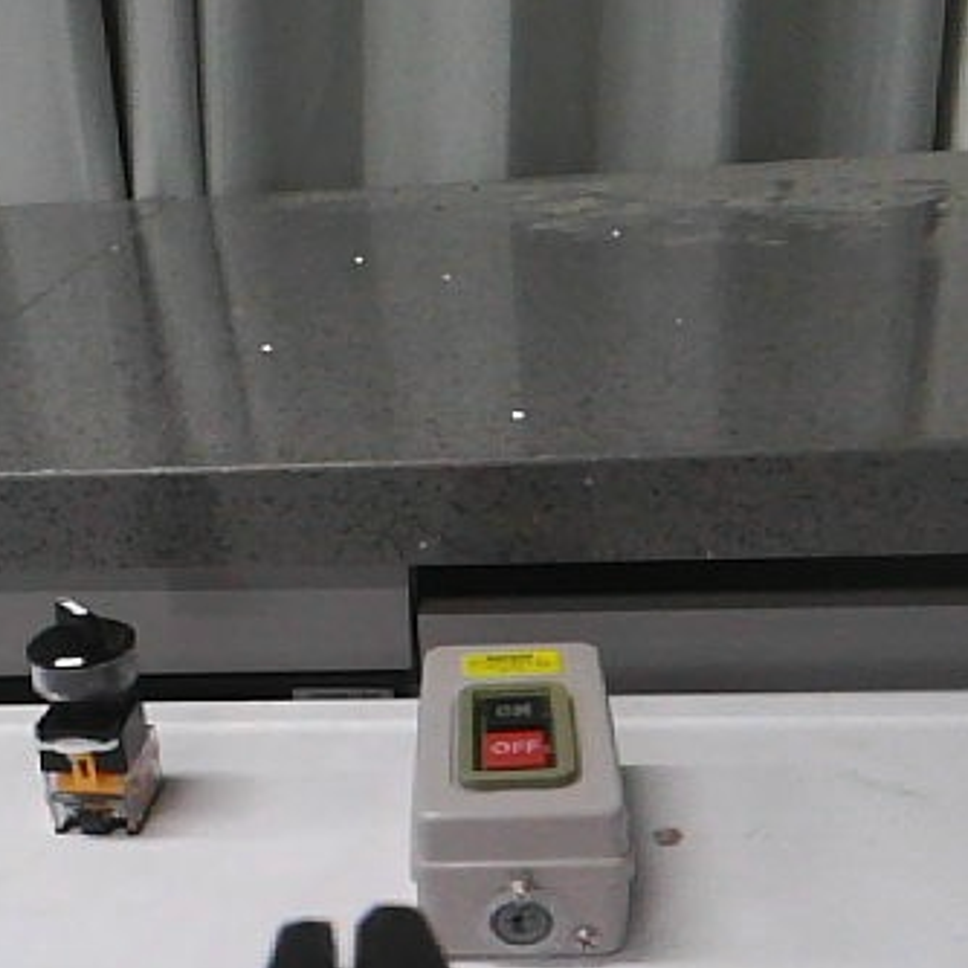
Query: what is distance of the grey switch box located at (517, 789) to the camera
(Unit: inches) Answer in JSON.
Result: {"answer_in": 15.1}
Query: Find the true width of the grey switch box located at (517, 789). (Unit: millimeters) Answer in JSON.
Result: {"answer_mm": 55}
